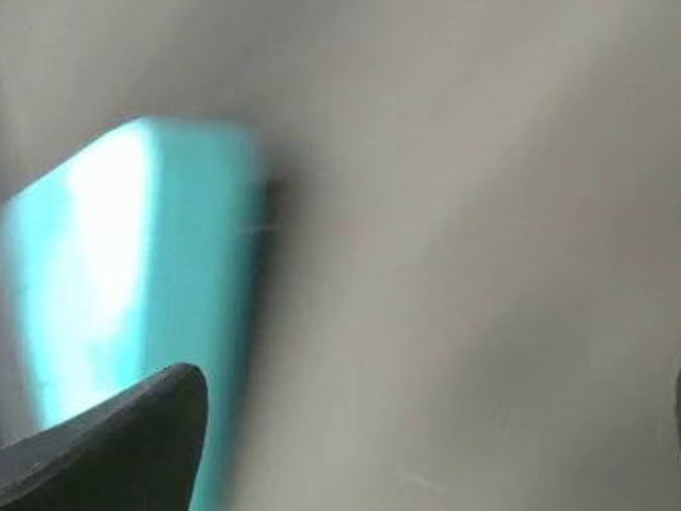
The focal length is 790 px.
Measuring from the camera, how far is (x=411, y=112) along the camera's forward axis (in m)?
0.219

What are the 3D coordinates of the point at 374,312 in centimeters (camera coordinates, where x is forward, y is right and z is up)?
(21.8, 1.0, -1.5)

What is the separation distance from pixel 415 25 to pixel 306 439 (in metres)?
0.122

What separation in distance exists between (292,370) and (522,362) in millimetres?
83

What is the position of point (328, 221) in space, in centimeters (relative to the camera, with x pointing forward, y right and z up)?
(23.8, -0.3, 1.0)

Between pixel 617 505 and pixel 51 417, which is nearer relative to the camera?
pixel 617 505

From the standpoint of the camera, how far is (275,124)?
26.5cm

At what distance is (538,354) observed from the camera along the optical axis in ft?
0.578

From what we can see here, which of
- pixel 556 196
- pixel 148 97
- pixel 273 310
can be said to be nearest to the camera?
pixel 556 196

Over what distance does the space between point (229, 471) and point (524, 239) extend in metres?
0.124

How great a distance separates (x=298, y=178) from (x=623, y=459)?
0.136 metres

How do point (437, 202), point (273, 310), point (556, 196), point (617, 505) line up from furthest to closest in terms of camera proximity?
point (273, 310)
point (437, 202)
point (556, 196)
point (617, 505)

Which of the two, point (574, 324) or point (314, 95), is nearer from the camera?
point (574, 324)

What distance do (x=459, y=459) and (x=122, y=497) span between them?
0.095m

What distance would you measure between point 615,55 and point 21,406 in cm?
29.4

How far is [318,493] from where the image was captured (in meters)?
0.224

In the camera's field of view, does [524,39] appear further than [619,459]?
Yes

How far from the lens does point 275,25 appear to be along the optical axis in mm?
273

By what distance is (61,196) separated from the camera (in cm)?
26.7

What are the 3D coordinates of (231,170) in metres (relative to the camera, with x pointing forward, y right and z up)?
(0.223, -0.029, 0.023)

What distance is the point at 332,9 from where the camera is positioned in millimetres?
252

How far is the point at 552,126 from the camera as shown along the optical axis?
18.3cm

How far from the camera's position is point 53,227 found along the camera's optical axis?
27.2 centimetres
